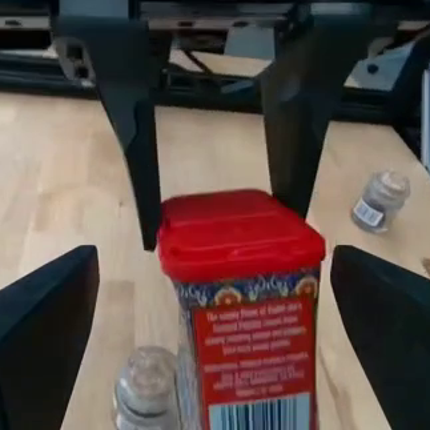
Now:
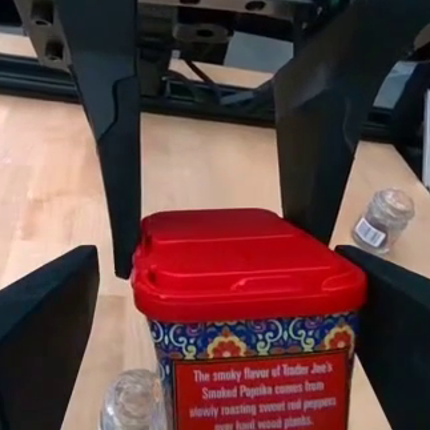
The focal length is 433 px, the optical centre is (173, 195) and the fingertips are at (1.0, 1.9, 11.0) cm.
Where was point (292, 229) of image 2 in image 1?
[277, 206]
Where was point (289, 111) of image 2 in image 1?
[272, 109]
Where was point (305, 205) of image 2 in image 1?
[286, 187]
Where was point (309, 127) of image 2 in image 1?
[285, 121]
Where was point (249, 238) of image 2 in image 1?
[243, 217]
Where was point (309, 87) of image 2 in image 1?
[284, 86]
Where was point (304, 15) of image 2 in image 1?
[280, 26]
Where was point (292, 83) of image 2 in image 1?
[273, 85]
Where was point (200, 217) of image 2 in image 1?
[206, 199]
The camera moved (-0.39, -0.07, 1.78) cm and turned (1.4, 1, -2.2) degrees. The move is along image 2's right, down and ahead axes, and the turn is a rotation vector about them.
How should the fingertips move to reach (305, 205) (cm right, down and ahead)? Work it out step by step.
Same point in image 1: (286, 187)
Lens distortion: small
Corrected for the turn = (286, 187) rotated by (-1.4, -1, 2.2) degrees = (278, 202)
Parallax in x = 278 - 305 = -27 px
Pixels from centre = 278 - 173 = 105 px
Depth = (focal length * move right - pixels from centre * move ahead) / parallax = (433 * (-0.39) - 105 * 1.78) / (-27) = (-168.87 - 186.9) / (-27) = -355.77 / (-27) = 13.2 cm
Right of the camera = (x - centre x) * depth / focal length = (305 - 173) * 13.2 / 433 = 4.0 cm
Down from the camera = (y - centre y) * depth / focal length = (205 - 195) * 13.2 / 433 = 0.3 cm
From the fingertips = (right, down, depth) - fingertips = (4.0, 0.3, 13.2) - (1.0, 1.9, 11.0) = (3.0, -1.6, 2.2) cm
Between the fingers? no
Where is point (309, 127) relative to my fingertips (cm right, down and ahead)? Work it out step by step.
Same point in image 1: (285, 121)
Lens distortion: small
Corrected for the turn = (285, 121) rotated by (-1.4, -1, 2.2) degrees = (279, 136)
Parallax in x = 279 - 309 = -30 px
Pixels from centre = 279 - 173 = 106 px
Depth = (focal length * move right - pixels from centre * move ahead) / parallax = (433 * (-0.39) - 106 * 1.78) / (-30) = (-168.87 - 188.68) / (-30) = -357.55 / (-30) = 11.9 cm
Right of the camera = (x - centre x) * depth / focal length = (309 - 173) * 11.9 / 433 = 3.7 cm
Down from the camera = (y - centre y) * depth / focal length = (127 - 195) * 11.9 / 433 = -1.9 cm
From the fingertips = (right, down, depth) - fingertips = (3.7, -1.9, 11.9) - (1.0, 1.9, 11.0) = (2.7, -3.8, 0.9) cm
Between the fingers? no
